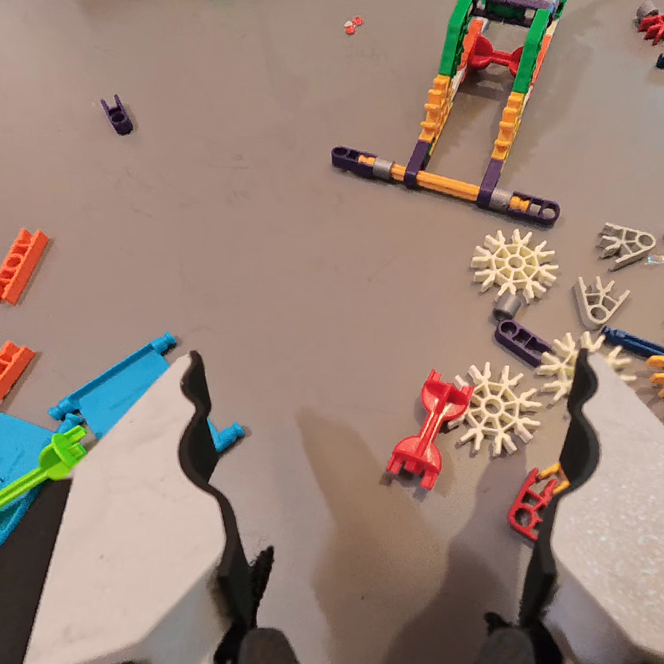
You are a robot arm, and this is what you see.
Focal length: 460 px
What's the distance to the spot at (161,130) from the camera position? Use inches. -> The depth is 11.1 inches.
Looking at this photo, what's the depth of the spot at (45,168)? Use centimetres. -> The depth is 27.7 centimetres.
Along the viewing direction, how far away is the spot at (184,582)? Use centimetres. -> It's about 6.5 centimetres away.
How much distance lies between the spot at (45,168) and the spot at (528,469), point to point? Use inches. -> They're about 11.1 inches apart.
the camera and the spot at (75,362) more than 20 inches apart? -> Nope.
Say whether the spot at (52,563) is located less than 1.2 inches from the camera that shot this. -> Nope.
